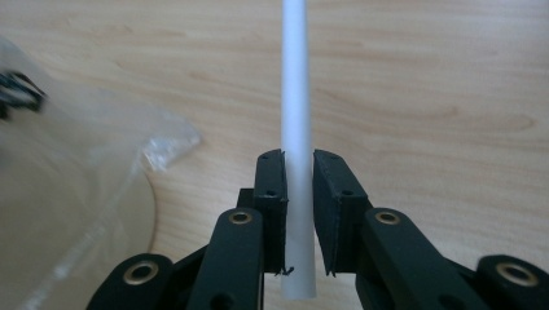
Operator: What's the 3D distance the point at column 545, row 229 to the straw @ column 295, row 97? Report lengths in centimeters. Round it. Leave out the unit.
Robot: 15
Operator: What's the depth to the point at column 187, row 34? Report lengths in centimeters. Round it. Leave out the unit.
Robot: 29
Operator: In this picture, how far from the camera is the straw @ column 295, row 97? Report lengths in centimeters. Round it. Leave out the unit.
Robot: 9
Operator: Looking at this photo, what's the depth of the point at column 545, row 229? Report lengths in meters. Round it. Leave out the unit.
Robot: 0.14
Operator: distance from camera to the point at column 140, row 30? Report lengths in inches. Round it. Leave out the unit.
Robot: 12
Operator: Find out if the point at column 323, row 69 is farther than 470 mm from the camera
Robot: No.
